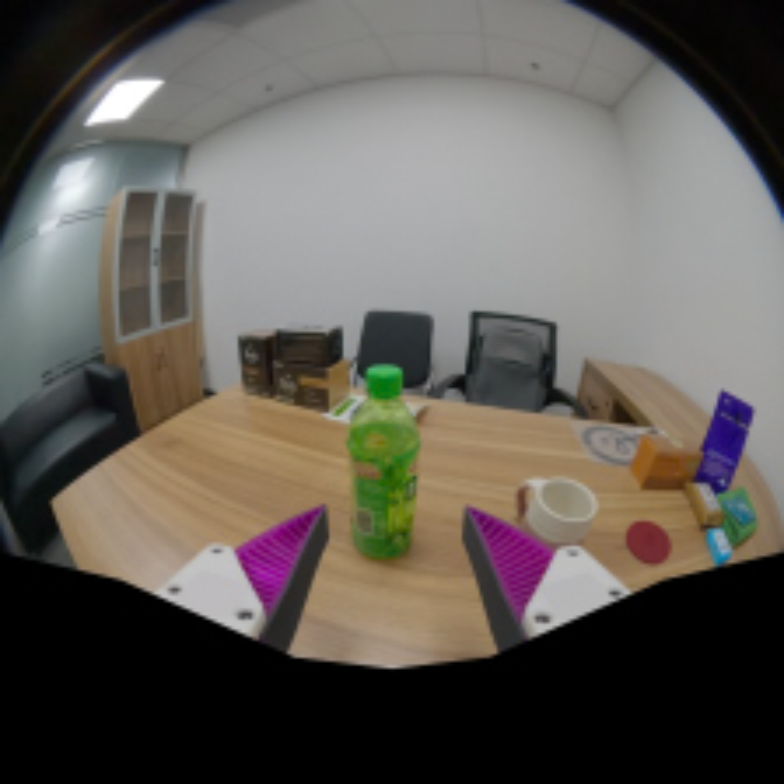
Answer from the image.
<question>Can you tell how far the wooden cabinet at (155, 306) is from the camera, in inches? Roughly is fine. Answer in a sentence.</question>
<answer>The camera sees the wooden cabinet at (155, 306) at a depth of 75in.</answer>
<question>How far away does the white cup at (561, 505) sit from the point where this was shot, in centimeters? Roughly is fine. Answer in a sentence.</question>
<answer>The z-distance from the camera to the white cup at (561, 505) is 31cm.</answer>
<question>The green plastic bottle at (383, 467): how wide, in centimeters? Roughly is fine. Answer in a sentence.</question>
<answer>The estimated width of the green plastic bottle at (383, 467) is 6cm.</answer>
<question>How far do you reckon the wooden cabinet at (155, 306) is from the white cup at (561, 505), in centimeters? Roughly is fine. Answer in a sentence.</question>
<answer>The white cup at (561, 505) lies at a distance from the wooden cabinet at (155, 306) of about 285cm.</answer>
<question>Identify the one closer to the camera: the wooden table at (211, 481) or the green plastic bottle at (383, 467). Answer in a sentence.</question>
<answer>In the comparison between the wooden table at (211, 481) and the green plastic bottle at (383, 467), the closer to the camera is the green plastic bottle.</answer>
